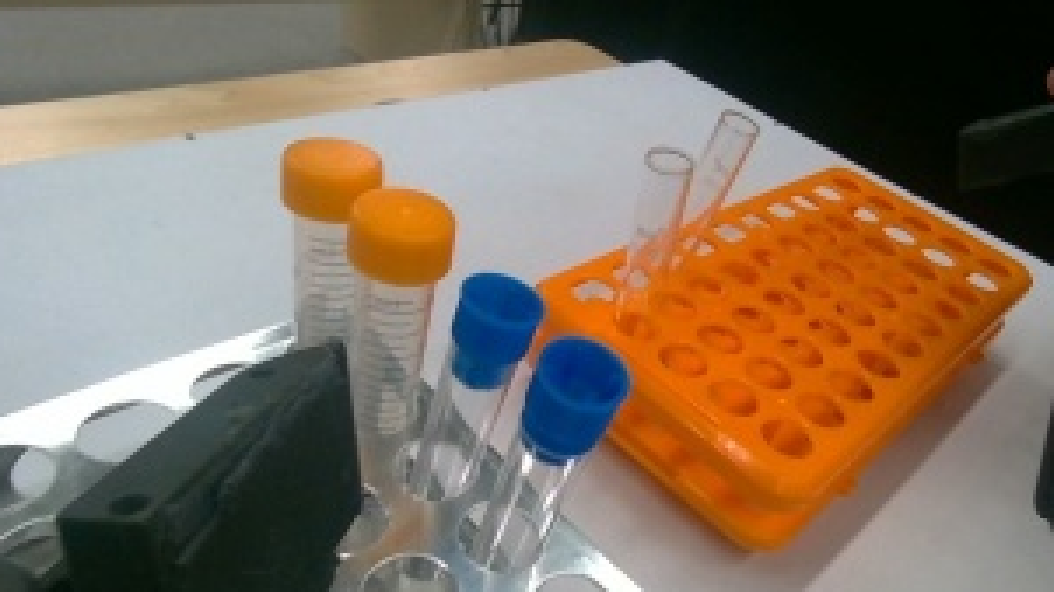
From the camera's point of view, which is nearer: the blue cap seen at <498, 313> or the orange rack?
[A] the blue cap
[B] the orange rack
A
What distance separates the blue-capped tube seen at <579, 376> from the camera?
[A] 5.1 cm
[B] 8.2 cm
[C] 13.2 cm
C
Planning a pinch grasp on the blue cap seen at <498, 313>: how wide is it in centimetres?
1.6 cm.
